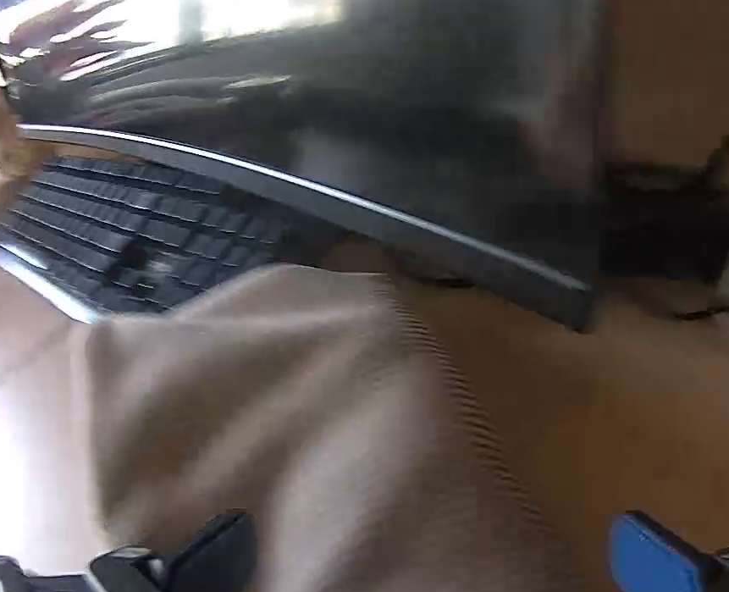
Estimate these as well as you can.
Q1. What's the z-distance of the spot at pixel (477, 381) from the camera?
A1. Around 29.5 cm.

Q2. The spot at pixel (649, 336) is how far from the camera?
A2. Around 29.5 cm.

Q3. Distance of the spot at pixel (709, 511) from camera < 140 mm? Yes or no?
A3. No.

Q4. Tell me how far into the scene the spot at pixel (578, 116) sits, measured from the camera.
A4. Around 17.1 cm.

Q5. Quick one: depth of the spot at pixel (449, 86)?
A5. Around 20.7 cm.

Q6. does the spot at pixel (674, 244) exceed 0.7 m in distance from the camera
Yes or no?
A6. No.

